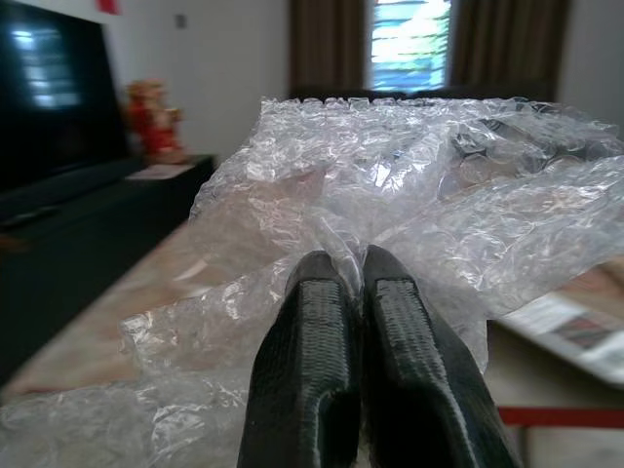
Query: ok so the surface at [401, 128] and the surface at [418, 216], which one is further away from the camera in this shot
Result: the surface at [401, 128]
Query: What depth does the camera see the surface at [450, 336] at?
Result: roughly 6.4 cm
Query: What's the camera's distance to the surface at [420, 230]?
Result: roughly 10.8 cm
